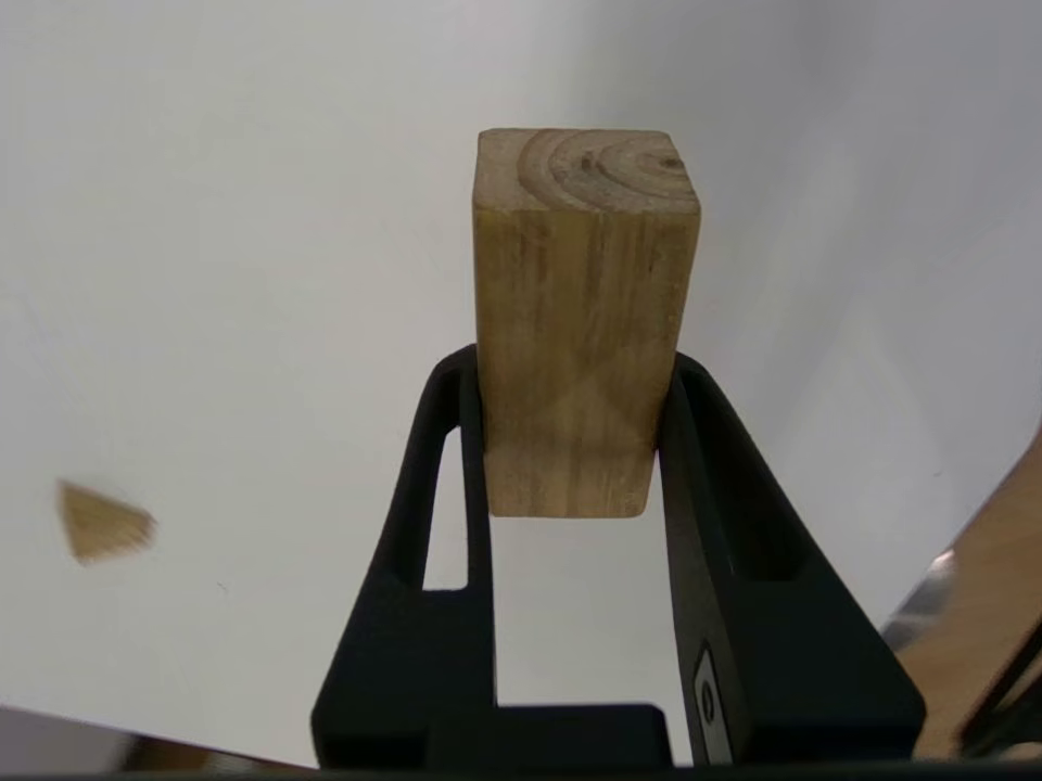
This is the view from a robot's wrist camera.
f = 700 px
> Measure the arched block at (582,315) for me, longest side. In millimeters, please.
Best guess, 63 mm.
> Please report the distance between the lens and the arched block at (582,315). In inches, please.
Depth: 3.8 in.
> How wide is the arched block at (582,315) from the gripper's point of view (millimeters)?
28 mm or so.
